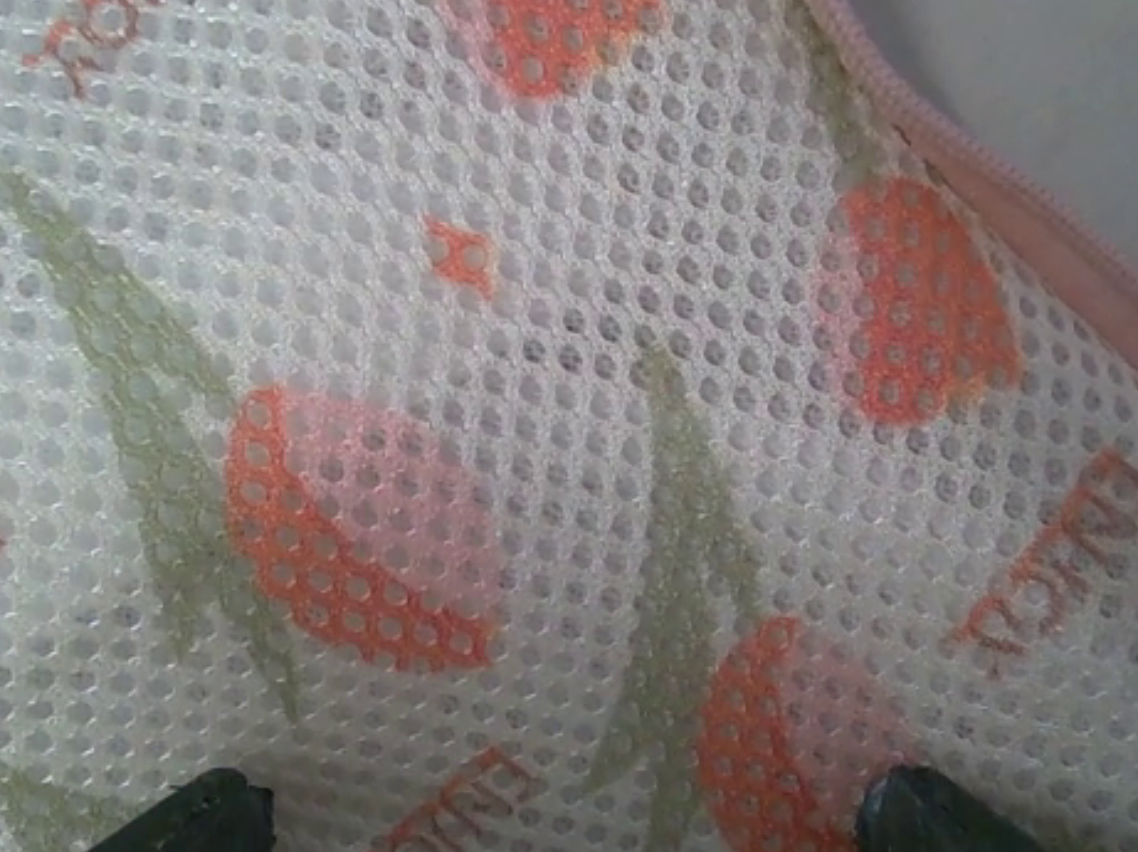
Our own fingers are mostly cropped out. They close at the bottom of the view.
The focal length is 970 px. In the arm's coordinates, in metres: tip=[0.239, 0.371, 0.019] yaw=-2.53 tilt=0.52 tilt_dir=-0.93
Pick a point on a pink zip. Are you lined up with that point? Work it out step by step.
Pink zip: at (1075, 263)
Where the gripper would land: (570, 827)
Offset right in the image ≈ 0.050 m
Offset up in the image ≈ 0.055 m
Image right, in the arm's axes = (cos(yaw), sin(yaw)) = (cos(-2.53), sin(-2.53)) = (-0.819, -0.574)
Image up, in the arm's axes = (-sin(yaw), cos(yaw)) = (0.574, -0.819)
Move = offset right × image right + offset up × image up = 0.050 × (-0.819, -0.574) + 0.055 × (0.574, -0.819) = (-0.009, -0.074) m
New position = tip + move = (0.239, 0.371) + (-0.009, -0.074) = (0.230, 0.297) m
Distance to move = √((-0.009)² + (-0.074)²) = 0.075 m
Lined up (within 0.02 m)? 0.075 ≥ 0.02, so no
